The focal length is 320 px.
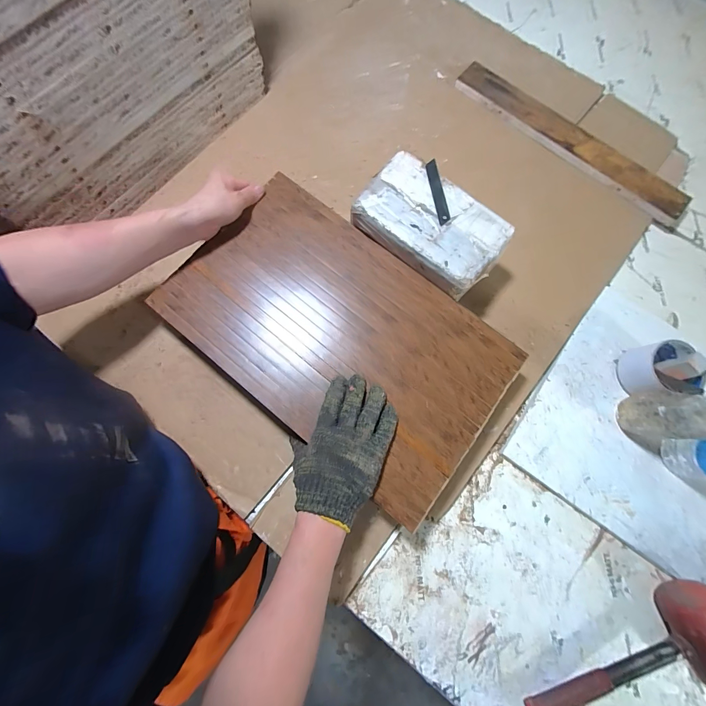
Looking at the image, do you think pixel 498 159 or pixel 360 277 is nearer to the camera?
pixel 360 277

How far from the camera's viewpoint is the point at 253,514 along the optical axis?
0.439m

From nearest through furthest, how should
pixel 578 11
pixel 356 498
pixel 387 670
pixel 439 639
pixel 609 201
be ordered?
pixel 356 498 < pixel 439 639 < pixel 609 201 < pixel 578 11 < pixel 387 670

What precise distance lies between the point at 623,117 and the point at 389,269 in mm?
586

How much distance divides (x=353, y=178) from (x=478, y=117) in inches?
10.20

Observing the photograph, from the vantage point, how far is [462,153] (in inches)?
23.21

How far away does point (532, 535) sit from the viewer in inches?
18.09

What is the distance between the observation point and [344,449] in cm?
36.6

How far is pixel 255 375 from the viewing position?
427mm

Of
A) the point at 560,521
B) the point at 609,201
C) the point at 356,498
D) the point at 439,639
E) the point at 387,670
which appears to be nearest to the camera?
the point at 356,498

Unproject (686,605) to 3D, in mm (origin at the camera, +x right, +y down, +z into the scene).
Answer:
(410, 312, 402)

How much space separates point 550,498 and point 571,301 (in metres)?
0.309

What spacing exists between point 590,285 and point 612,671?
0.529 meters

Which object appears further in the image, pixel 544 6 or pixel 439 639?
pixel 544 6

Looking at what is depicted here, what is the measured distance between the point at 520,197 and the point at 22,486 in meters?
0.708

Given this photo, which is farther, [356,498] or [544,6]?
[544,6]

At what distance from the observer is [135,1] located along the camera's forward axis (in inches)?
15.03

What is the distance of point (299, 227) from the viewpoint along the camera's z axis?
19.00 inches

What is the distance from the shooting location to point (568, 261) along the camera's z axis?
54.5cm

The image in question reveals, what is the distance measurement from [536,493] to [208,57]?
0.809 m

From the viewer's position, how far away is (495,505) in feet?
1.528

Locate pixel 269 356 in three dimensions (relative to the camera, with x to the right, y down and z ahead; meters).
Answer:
(-0.114, 0.005, 0.435)

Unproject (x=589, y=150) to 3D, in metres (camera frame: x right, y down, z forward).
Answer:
(0.412, -0.353, 0.579)
